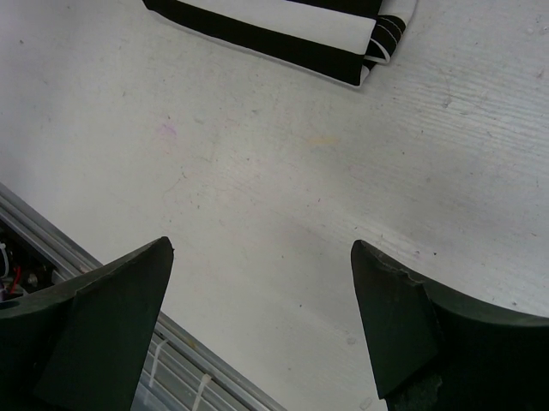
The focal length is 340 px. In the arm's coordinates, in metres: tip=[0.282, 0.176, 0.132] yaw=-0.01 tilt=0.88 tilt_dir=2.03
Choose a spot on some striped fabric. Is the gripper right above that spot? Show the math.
Striped fabric: at (336, 38)
Where the gripper would land: (342, 216)
Offset right in the image ≈ 0.003 m
Offset up in the image ≈ 0.115 m
Image right, in the arm's axes = (cos(yaw), sin(yaw)) = (cos(-0.01), sin(-0.01)) = (1.000, -0.010)
Image up, in the arm's axes = (-sin(yaw), cos(yaw)) = (0.010, 1.000)
Move = offset right × image right + offset up × image up = 0.003 × (1.000, -0.010) + 0.115 × (0.010, 1.000) = (0.004, 0.115) m
New position = tip + move = (0.282, 0.176) + (0.004, 0.115) = (0.286, 0.291) m
Length of the move = √(0.004² + 0.115²) = 0.115 m
Lined up (within 0.02 m)? 0.115 ≥ 0.02, so no
